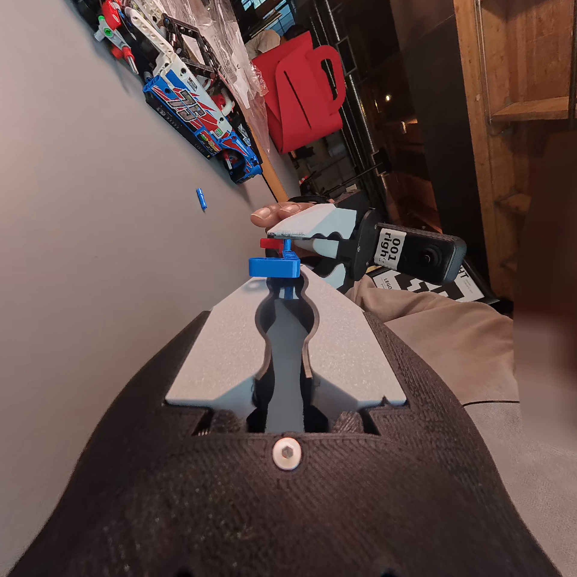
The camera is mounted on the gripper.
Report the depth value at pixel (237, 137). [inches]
13.0 in.

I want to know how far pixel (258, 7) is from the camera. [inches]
141.8 in.

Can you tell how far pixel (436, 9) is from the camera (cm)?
280.9 cm.

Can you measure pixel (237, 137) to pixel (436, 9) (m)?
4.307 m.

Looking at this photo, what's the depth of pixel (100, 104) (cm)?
17.9 cm.

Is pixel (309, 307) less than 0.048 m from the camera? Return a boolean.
False

